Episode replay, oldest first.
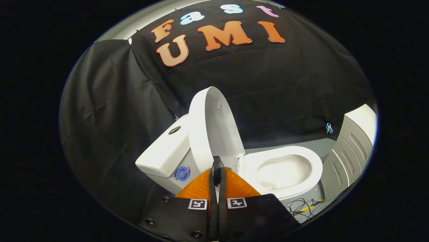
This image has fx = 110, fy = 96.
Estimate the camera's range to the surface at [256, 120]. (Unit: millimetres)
1191 mm
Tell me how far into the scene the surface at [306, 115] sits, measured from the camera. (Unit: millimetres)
970 mm
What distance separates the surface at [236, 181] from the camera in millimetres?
105 mm
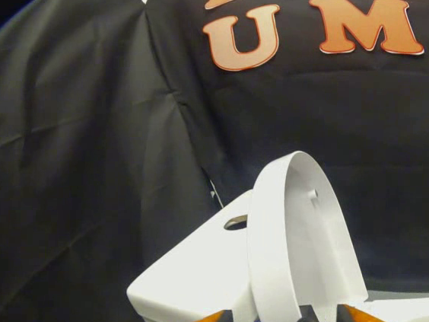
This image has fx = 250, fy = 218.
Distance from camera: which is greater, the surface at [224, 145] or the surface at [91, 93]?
the surface at [224, 145]
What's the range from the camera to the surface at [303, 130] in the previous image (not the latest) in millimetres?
1098 mm
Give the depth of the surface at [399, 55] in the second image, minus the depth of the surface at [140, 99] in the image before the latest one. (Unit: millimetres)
-226 mm
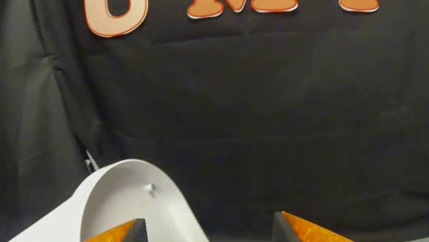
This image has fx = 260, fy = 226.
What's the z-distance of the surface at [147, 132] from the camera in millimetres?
1258 mm
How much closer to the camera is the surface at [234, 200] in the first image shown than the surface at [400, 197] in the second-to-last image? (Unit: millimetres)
799 mm
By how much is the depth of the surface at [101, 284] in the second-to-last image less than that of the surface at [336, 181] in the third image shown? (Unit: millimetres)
256 mm
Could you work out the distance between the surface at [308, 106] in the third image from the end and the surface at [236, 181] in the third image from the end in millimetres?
1310 mm
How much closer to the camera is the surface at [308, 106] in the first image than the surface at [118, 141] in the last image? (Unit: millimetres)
445 mm
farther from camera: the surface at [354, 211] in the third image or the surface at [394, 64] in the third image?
the surface at [354, 211] in the third image
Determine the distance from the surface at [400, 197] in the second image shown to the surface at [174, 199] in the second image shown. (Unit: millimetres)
1079 mm
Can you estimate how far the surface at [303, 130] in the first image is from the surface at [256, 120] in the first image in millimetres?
681 mm
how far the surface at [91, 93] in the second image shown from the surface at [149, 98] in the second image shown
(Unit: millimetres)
335 mm
